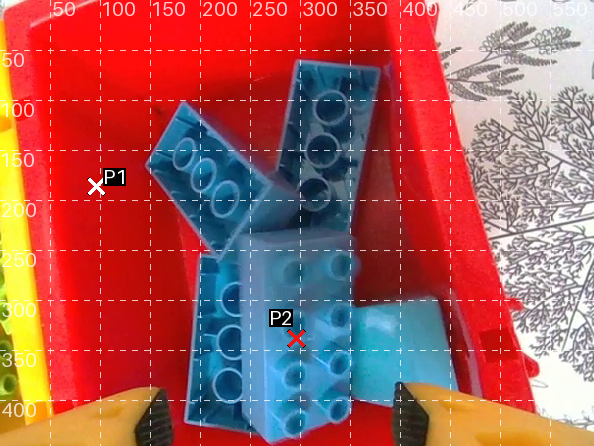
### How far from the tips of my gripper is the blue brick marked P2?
approx. 2.0 inches

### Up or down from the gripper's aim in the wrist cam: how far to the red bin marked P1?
up by 0.8 inches

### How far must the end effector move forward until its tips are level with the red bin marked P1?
approx. 2.9 inches

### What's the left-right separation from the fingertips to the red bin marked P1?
left by 2.4 inches

